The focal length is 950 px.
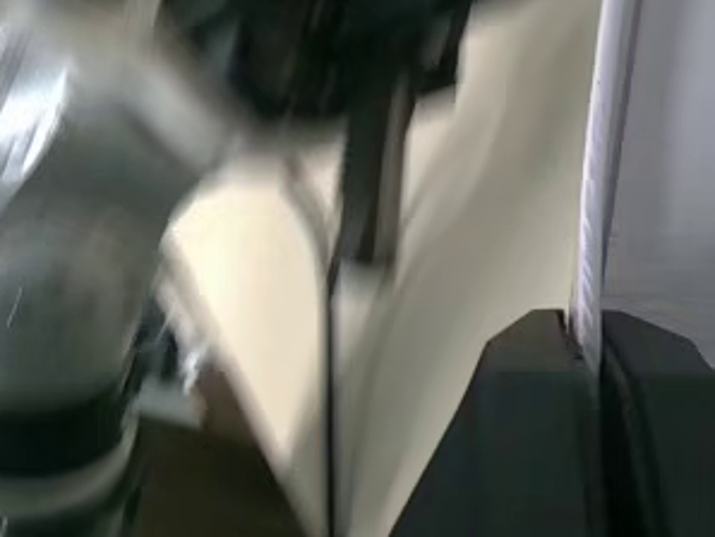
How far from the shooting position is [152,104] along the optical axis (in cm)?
19.4

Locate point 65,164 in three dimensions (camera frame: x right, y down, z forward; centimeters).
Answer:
(-6.6, -2.4, 23.0)

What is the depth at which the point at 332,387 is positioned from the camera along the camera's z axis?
368mm

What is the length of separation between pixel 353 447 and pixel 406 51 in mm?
201

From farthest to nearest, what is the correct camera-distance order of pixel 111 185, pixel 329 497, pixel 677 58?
1. pixel 329 497
2. pixel 111 185
3. pixel 677 58

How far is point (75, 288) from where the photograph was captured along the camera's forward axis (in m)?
0.250

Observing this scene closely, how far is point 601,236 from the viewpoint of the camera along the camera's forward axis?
0.098 meters

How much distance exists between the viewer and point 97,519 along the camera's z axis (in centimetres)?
30.4

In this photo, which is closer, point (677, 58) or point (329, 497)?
point (677, 58)

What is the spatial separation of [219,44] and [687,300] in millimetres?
104

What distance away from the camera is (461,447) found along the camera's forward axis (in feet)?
0.237

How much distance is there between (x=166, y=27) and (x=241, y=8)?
0.59 inches

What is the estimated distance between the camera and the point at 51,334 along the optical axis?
10.08 inches

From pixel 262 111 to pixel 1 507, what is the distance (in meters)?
0.165

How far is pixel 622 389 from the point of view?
0.072 meters

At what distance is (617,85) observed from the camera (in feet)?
0.338

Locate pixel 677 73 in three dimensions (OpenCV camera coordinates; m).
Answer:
(0.035, -0.022, 0.101)

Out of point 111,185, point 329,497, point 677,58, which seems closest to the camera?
point 677,58

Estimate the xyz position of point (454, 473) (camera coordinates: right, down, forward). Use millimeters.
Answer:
(7, 15, 70)

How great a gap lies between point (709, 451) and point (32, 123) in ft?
0.637

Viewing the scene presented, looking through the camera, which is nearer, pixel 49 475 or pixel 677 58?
pixel 677 58
